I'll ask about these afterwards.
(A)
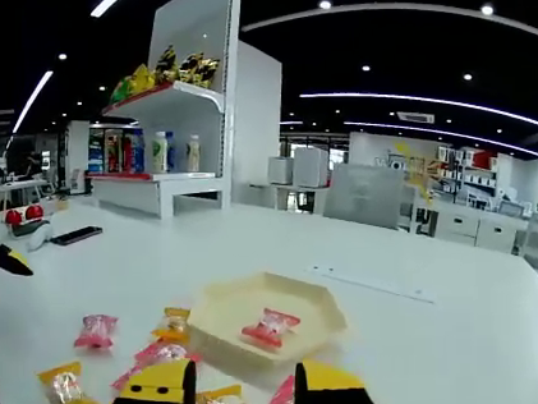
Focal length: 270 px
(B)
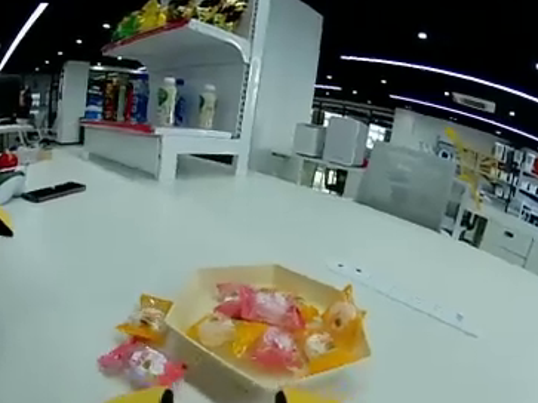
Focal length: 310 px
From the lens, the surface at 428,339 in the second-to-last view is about 11.9 inches away.
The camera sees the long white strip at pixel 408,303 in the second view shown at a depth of 17.1 inches.
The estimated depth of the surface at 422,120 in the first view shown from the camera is 223.9 inches.
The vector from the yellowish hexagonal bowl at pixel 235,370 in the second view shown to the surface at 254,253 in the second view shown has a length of 12.0 inches.
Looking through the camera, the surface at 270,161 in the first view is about 113.9 inches away.
